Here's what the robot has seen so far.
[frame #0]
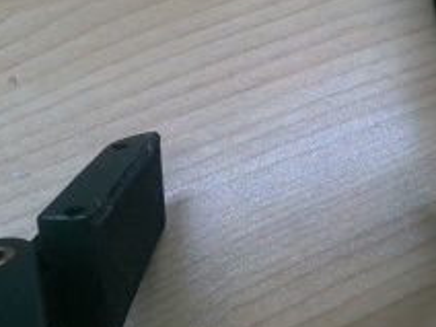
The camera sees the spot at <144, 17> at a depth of 6.1 in.
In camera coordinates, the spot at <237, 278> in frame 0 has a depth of 4.9 in.
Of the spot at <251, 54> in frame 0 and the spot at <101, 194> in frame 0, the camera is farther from the spot at <251, 54> in frame 0.
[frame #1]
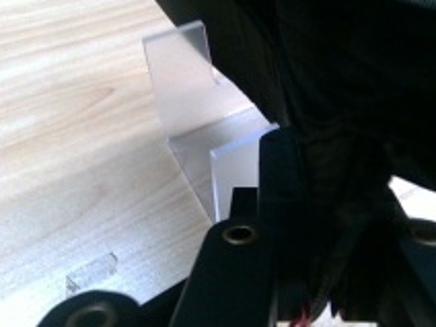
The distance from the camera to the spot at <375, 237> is 3.1 in.
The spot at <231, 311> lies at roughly 2.3 in from the camera.
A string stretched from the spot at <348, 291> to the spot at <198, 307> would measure 1.4 in.
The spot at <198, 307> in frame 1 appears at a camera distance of 2.4 in.
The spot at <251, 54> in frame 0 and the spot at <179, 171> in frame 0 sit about 1.9 in from each other.
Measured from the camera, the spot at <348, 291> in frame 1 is 3.2 in away.
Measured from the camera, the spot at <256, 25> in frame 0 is 6.2 in away.
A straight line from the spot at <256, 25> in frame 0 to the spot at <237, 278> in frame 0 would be 3.5 in long.
